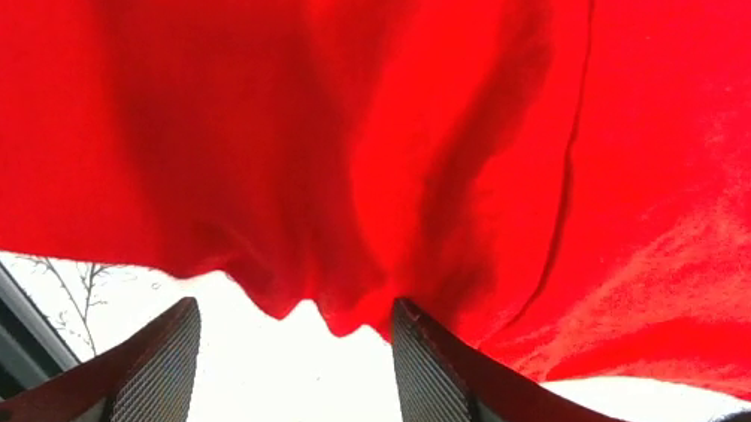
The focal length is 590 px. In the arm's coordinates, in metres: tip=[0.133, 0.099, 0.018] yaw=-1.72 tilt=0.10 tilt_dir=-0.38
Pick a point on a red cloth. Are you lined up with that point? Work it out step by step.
Red cloth: at (475, 93)
Where the gripper would land: (293, 306)
Gap right in the picture ≈ 0.036 m
Gap up in the picture ≈ 0.059 m
Picture right, in the arm's axes = (cos(yaw), sin(yaw)) = (cos(-1.72), sin(-1.72)) = (-0.149, -0.989)
Picture up, in the arm's axes = (-sin(yaw), cos(yaw)) = (0.989, -0.149)
Move = gap right · picture right + gap up · picture up = 0.036 · (-0.149, -0.989) + 0.059 · (0.989, -0.149) = (0.053, -0.044) m
Goal = tip + move = (0.133, 0.099) + (0.053, -0.044) = (0.186, 0.055) m
Length of the move = √(0.053² + (-0.044)²) = 0.069 m
Lined up (within 0.02 m)? 0.069 ≥ 0.02, so no
